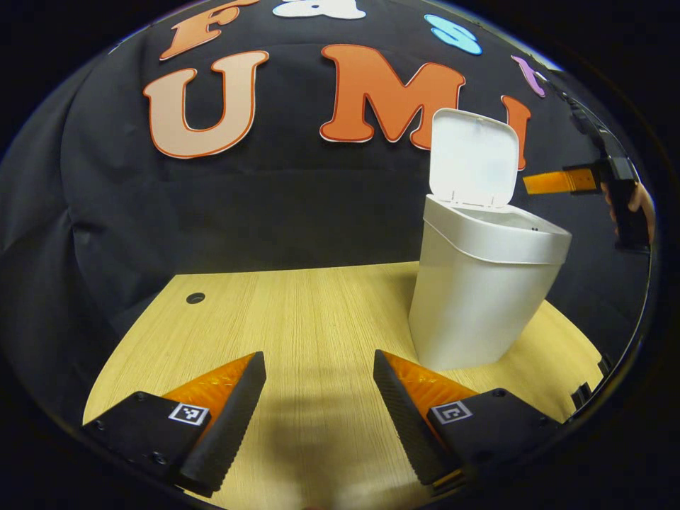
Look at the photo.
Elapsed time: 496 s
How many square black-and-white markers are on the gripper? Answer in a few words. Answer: Two markers.
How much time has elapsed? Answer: The elapsed time is 496 seconds.
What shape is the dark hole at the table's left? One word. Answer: Round
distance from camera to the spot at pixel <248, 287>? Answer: 515 millimetres
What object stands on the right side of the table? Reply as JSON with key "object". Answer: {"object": "white bin with an open lid"}
